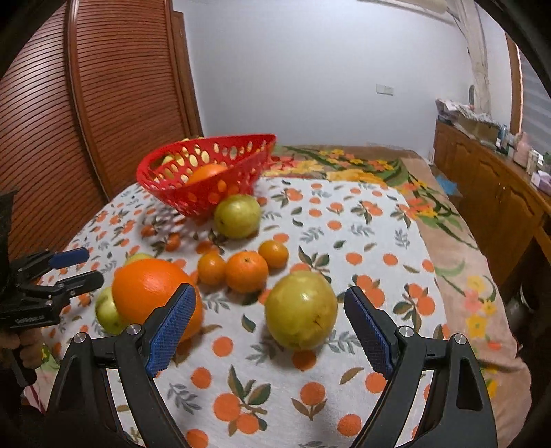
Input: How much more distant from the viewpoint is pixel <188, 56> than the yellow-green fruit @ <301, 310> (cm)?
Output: Depth difference is 143.6 cm.
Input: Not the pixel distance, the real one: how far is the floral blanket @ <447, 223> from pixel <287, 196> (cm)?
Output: Around 75.5 cm.
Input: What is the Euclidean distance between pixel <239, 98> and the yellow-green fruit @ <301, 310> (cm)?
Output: 226.9 cm
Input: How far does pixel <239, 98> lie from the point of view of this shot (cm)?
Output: Approximately 189.3 cm.
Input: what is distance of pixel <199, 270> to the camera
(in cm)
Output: 22.2 cm or so.
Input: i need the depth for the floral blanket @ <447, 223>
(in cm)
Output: 64.8 cm or so.
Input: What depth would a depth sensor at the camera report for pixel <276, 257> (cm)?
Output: 23.4 cm.
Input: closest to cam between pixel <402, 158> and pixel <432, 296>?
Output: That would be pixel <432, 296>.
